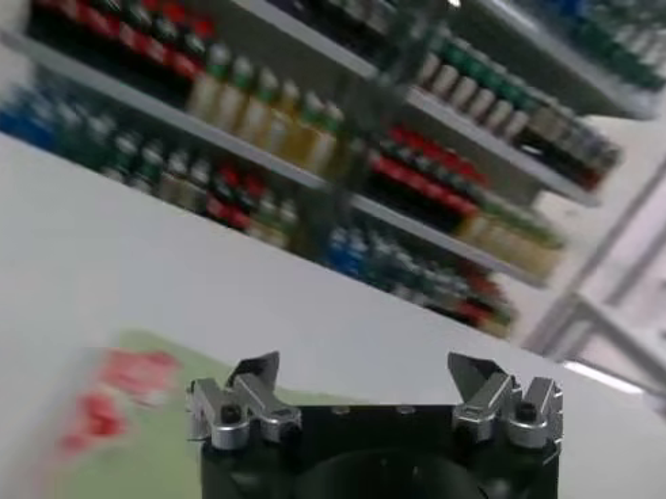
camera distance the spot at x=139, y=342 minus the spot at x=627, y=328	-1041 mm
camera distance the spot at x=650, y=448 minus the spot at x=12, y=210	243 mm
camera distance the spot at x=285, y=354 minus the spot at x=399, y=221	-1073 mm
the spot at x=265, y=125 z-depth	1303 mm
